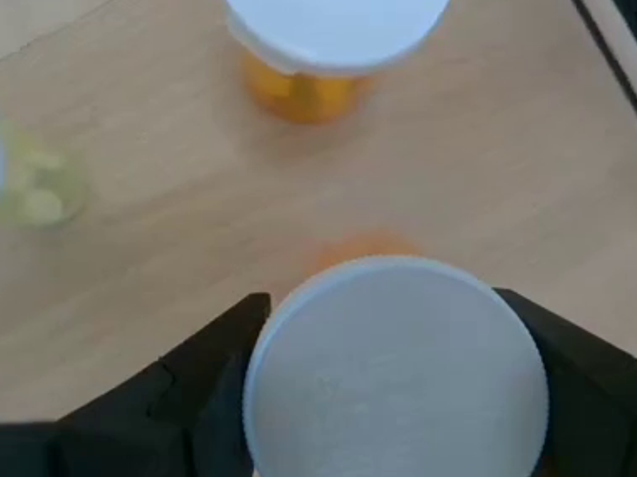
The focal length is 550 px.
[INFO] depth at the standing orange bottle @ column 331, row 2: 0.101 m.
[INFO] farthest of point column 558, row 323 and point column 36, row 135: Point column 36, row 135.
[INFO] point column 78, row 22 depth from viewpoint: 0.162 m.
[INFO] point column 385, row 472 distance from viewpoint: 0.085 m.
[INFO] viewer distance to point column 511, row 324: 0.087 m.
